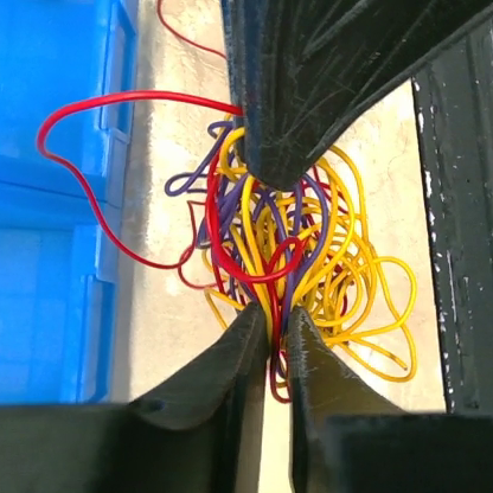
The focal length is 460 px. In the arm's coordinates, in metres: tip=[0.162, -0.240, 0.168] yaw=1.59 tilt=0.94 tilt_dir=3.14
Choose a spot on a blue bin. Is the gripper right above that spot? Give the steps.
Blue bin: pixel (27, 32)
Where the gripper would land: (277, 314)
Error right in the image ≈ -0.167 m
Error up in the image ≈ 0.172 m
Image right, in the arm's axes = (cos(yaw), sin(yaw)) = (cos(1.59), sin(1.59)) = (-0.019, 1.000)
Image up, in the arm's axes = (-sin(yaw), cos(yaw)) = (-1.000, -0.019)
Move = error right * image right + error up * image up = -0.167 * (-0.019, 1.000) + 0.172 * (-1.000, -0.019) = (-0.169, -0.170) m
Target = tip + move = (0.162, -0.240) + (-0.169, -0.170) = (-0.007, -0.410) m
Length of the move = sqrt((-0.169)^2 + (-0.170)^2) = 0.240 m
Lined up (within 0.02 m)? 0.240 >= 0.02, so no
